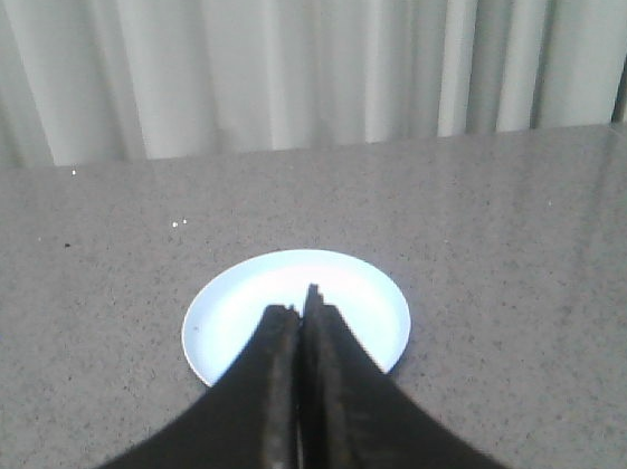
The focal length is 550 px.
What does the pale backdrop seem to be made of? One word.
Fabric
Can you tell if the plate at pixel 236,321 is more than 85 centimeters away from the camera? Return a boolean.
false
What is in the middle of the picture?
It is a round white plate.
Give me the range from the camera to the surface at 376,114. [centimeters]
74.9 centimeters
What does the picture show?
A round white plate sits on a dark speckled surface with pale vertical folds behind it, and a dark gripper reaches in from the bottom.
